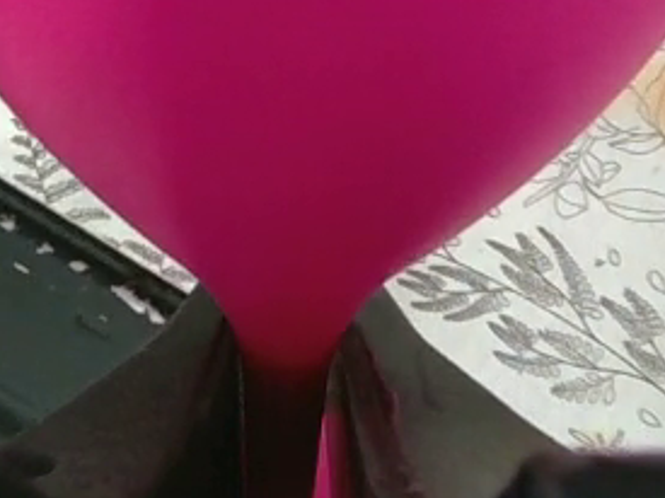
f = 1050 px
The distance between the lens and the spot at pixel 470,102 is 8cm.
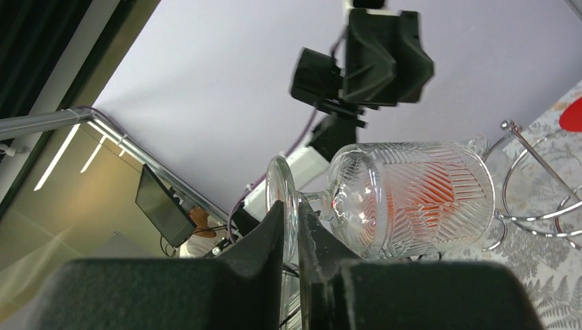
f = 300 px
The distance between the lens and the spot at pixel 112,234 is 277cm.
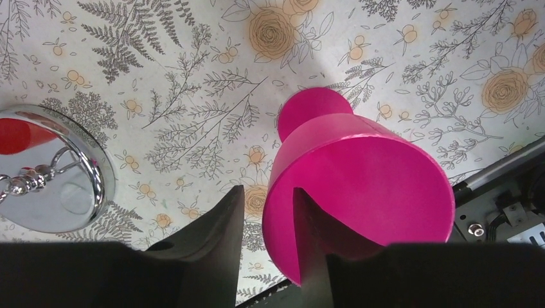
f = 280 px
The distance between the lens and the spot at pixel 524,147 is 27cm.
